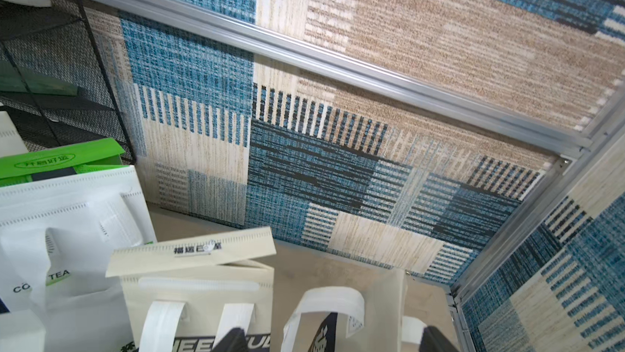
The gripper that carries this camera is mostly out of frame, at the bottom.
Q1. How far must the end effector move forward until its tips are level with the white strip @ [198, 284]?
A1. 10.0 cm

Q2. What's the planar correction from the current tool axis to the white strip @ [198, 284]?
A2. left 11.7 cm; down 6.7 cm

